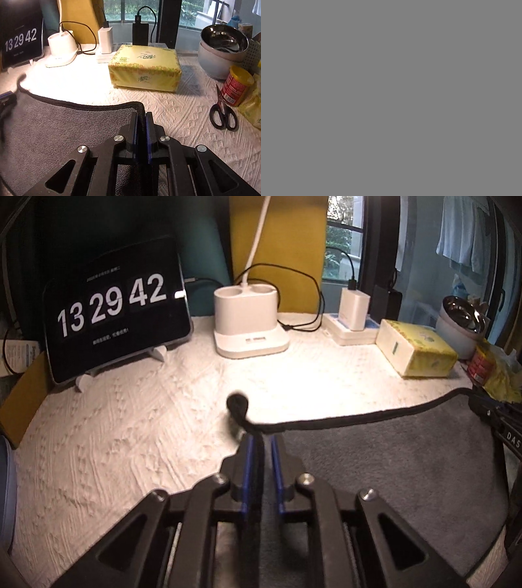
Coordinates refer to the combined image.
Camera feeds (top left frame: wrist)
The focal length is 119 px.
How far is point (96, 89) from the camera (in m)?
0.210
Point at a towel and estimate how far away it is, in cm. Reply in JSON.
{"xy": [56, 131], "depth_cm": 12.8}
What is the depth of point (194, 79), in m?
0.245
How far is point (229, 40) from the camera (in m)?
0.211
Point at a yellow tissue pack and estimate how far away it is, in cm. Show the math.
Position in the image: (145, 67)
Opposite edges: (108, 63), (181, 71)
Apparent span = sqrt((181 - 108)**2 + (71 - 63)**2) = 73 px
Physical span ~ 11.8 cm
Depth = focal length * physical span / apparent span = 119 * 11.8 / 73 = 19.2 cm
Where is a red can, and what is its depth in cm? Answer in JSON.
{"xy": [235, 85], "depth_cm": 16.2}
